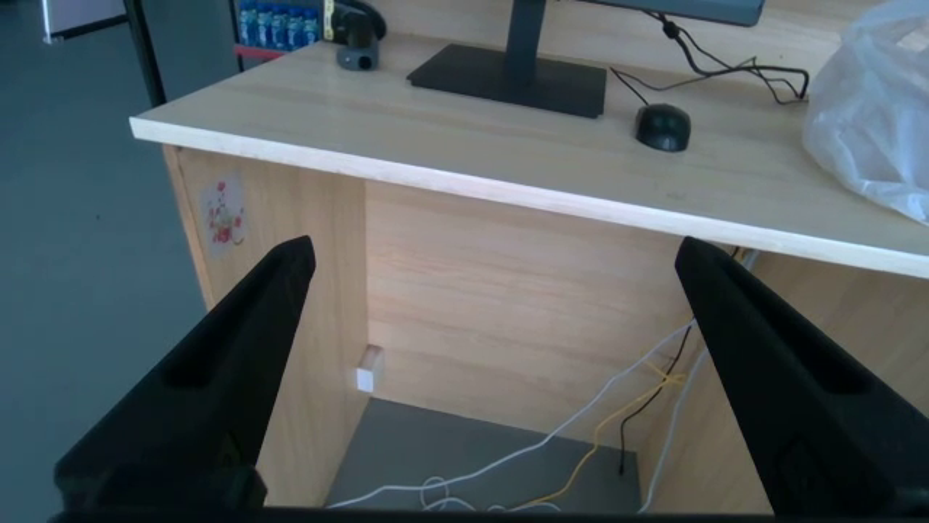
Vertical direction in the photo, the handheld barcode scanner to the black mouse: down.
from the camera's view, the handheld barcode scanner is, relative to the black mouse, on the left.
